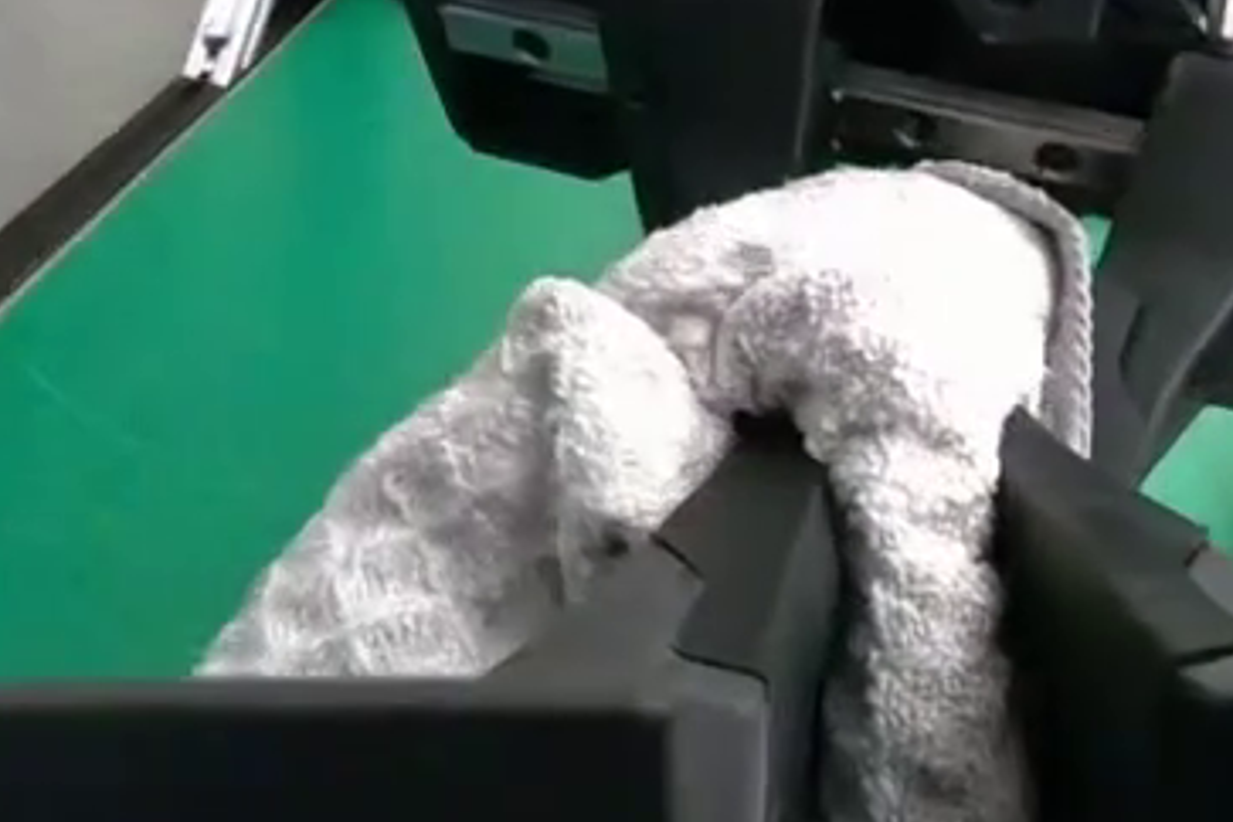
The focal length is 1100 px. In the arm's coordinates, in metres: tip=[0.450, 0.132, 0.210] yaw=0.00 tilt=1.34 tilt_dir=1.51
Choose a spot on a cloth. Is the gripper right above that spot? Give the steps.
Cloth: pixel (772, 378)
Going straight down, the gripper lands at: (891, 444)
Offset right in the picture: about -0.015 m
Offset up in the picture: about -0.007 m, ignoring height (the point only appears above the landing spot because of the viewpoint)
Picture right, in the arm's axes = (cos(yaw), sin(yaw)) = (cos(0.00), sin(0.00)) = (1.000, 0.000)
Picture up, in the arm's axes = (-sin(yaw), cos(yaw)) = (0.000, 1.000)
Move = offset right * picture right + offset up * picture up = -0.015 * (1.000, 0.000) + (-0.007) * (0.000, 1.000) = (-0.015, -0.007) m
Goal = tip + move = (0.450, 0.132) + (-0.015, -0.007) = (0.435, 0.125) m
Distance to move = sqrt((-0.015)^2 + (-0.007)^2) = 0.017 m
Lined up (within 0.02 m)? 0.017 < 0.02, so yes
